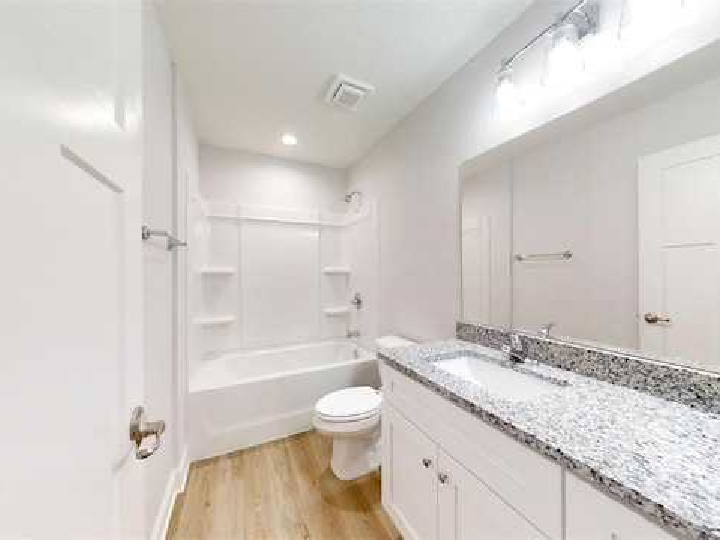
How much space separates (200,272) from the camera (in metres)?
2.40

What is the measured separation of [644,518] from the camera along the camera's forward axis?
0.55m

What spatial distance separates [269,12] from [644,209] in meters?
1.65

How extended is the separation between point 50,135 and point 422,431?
125cm

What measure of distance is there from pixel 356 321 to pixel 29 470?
270cm

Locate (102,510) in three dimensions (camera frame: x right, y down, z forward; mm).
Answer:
(-430, 402, 499)

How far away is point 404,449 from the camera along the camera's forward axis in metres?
1.25

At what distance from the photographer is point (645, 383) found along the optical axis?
3.10 ft

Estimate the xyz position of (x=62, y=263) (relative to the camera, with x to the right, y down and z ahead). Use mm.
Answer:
(-403, -9, 404)

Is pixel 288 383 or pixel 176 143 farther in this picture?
pixel 288 383

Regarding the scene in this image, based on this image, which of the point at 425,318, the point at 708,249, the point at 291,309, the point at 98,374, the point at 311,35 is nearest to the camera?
the point at 98,374

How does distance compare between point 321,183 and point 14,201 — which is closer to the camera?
point 14,201

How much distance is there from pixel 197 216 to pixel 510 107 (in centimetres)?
213

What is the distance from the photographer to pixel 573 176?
1224mm

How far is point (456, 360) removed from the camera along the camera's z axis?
4.61ft

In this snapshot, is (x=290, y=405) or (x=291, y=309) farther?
(x=291, y=309)

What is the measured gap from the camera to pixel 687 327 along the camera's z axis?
923 mm

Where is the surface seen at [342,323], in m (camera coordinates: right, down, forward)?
(-0.19, 0.56, 3.18)

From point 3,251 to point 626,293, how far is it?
1499mm

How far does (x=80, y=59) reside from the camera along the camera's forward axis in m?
0.45

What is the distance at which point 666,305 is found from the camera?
3.18 ft

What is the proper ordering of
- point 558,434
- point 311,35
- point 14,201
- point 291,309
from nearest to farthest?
point 14,201
point 558,434
point 311,35
point 291,309

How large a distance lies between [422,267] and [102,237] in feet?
5.63
